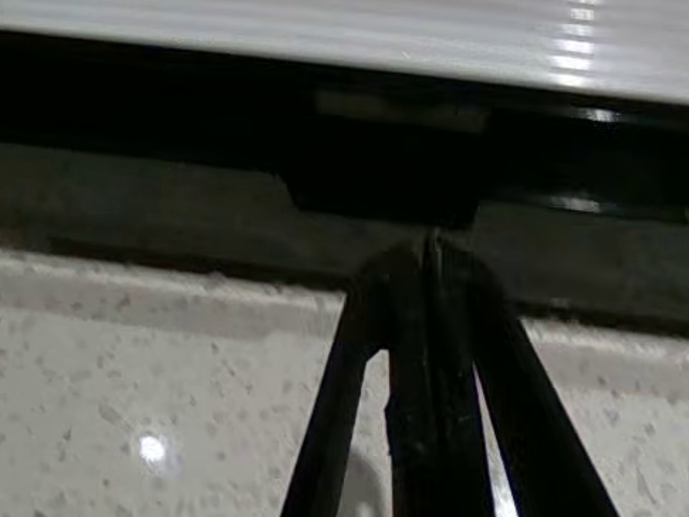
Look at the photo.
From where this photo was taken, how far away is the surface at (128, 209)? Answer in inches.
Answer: 9.0 inches or so.
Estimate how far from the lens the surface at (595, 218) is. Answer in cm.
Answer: I'd estimate 20.1 centimeters.
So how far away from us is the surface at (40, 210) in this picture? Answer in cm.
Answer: I'd say 23.8 centimeters.
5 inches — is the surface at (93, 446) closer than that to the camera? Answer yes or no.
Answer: No.
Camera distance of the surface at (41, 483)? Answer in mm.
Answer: That's 225 millimeters.
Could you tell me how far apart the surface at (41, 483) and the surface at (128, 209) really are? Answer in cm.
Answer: Estimated: 7.1 centimeters.
